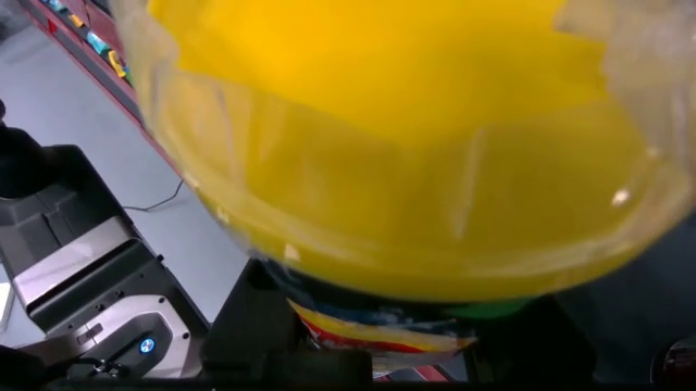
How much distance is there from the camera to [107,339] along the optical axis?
40.2 centimetres

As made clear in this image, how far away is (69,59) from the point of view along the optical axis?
5.612 ft

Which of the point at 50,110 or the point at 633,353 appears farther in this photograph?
the point at 50,110

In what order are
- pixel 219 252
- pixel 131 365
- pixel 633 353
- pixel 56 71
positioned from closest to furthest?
pixel 633 353 → pixel 131 365 → pixel 219 252 → pixel 56 71

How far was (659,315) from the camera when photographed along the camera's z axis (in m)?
0.21

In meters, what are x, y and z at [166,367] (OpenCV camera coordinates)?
(-0.201, 0.190, 0.394)

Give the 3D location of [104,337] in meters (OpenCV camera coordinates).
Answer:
(-0.277, 0.160, 0.404)

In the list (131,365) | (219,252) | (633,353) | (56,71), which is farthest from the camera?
(56,71)

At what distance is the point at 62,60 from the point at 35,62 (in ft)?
0.44

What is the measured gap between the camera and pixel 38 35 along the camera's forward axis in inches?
70.75

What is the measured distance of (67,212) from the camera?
19.33 inches

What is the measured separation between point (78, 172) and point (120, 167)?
103.8 centimetres

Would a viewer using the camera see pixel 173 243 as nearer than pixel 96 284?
No

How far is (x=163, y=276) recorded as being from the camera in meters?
0.46

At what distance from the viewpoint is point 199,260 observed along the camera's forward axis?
1.27 m

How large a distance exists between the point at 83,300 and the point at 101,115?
4.635 ft

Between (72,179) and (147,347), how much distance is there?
0.29 m

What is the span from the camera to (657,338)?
203mm

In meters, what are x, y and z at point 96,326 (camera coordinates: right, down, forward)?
(-0.295, 0.152, 0.416)

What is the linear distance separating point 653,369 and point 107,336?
49.3 centimetres

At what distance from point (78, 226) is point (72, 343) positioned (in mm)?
158

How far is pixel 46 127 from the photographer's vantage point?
60.61 inches

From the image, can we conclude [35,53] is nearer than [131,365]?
No
